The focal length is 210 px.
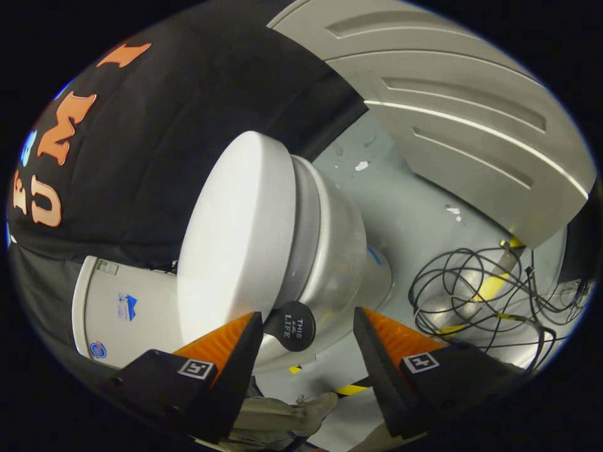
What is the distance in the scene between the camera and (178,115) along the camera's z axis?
0.58 m

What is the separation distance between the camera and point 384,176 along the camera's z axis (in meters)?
0.65

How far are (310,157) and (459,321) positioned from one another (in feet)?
3.21

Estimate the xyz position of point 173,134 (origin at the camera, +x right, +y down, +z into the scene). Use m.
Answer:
(-0.517, -0.433, 0.634)

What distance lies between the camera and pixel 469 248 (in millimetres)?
379

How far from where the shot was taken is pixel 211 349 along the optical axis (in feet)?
0.28

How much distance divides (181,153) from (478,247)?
108.2cm

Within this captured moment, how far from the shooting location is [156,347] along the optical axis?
0.29 meters

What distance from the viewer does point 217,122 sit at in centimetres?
69.3

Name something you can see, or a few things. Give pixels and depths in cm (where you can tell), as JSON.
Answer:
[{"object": "toilet lid", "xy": [237, 232]}, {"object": "ribbed grey panel", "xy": [463, 119]}, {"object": "round black knob", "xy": [291, 325]}, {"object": "pale grey floor", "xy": [401, 213], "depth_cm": 55.5}]

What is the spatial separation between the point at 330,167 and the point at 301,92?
0.43 meters

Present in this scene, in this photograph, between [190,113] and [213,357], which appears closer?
[213,357]

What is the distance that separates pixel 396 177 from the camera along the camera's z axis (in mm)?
608

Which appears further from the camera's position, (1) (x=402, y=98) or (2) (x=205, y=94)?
(2) (x=205, y=94)

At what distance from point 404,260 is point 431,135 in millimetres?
369

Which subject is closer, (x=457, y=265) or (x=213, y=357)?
(x=213, y=357)

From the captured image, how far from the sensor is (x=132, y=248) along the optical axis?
0.91 m

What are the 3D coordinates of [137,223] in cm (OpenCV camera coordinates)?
(-85.6, -2.9, 82.6)
